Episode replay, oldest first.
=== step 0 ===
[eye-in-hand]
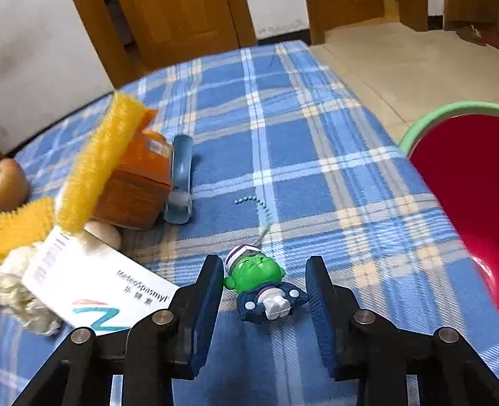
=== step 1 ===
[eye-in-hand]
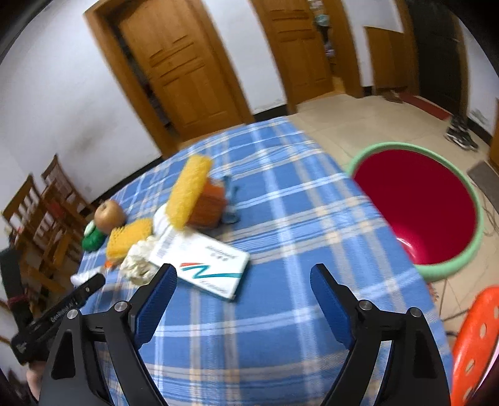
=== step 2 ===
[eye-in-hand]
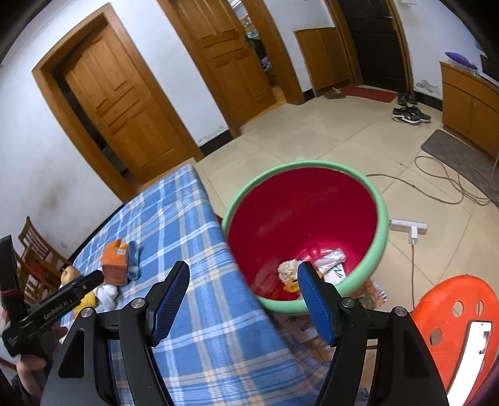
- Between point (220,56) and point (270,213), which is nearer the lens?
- point (270,213)
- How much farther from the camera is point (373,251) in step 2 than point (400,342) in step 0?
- 98 mm
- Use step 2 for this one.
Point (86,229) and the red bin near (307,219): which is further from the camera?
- point (86,229)
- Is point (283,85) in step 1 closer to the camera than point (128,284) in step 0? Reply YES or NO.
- NO
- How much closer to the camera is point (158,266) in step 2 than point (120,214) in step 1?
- 50 mm
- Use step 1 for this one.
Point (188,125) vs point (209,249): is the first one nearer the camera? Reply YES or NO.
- NO
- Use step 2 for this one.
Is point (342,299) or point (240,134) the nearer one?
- point (342,299)
